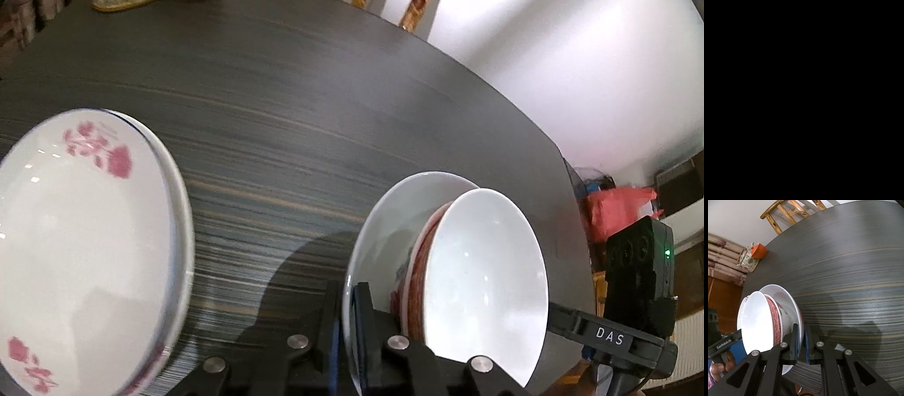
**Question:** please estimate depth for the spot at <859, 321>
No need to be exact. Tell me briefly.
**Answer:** Estimated at 12cm.

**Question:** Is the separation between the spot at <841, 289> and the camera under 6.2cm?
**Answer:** no

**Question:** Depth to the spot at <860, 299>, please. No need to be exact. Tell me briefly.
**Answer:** Roughly 13cm from the viewpoint.

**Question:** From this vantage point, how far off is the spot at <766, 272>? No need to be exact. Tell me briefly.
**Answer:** About 34cm from the camera.

